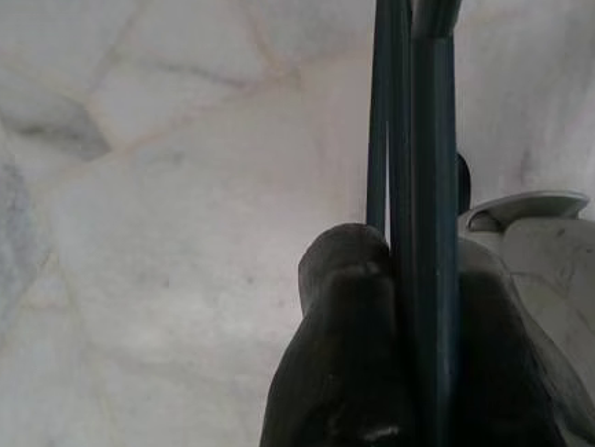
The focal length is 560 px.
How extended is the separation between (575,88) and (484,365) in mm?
621

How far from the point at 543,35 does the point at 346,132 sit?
24.2 centimetres

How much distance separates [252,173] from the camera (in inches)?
25.40

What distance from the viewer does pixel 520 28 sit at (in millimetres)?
581

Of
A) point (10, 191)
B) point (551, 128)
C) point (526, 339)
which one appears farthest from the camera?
point (10, 191)

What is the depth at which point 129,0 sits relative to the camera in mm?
627

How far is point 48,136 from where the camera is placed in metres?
0.667

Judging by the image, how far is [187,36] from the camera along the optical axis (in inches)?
24.70

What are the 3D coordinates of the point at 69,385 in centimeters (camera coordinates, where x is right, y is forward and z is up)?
(-27.4, 71.0, -19.6)

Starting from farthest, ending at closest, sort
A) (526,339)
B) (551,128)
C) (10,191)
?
(10,191) → (551,128) → (526,339)

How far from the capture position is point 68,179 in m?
0.673

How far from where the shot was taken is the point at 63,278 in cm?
69.3

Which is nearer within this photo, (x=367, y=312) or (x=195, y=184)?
(x=367, y=312)

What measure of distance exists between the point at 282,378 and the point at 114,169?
634 millimetres

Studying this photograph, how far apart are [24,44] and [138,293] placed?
0.313 m

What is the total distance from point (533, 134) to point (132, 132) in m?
0.456

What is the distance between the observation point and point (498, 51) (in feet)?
1.928

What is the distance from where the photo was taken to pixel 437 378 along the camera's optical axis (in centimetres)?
6.0

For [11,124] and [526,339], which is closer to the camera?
[526,339]

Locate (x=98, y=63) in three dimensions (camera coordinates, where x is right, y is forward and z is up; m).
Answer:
(-0.224, 0.645, 0.181)

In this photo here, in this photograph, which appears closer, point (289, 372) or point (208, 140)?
point (289, 372)

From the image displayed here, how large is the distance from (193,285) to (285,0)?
0.343 metres

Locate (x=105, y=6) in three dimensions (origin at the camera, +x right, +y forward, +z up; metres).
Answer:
(-0.214, 0.632, 0.243)
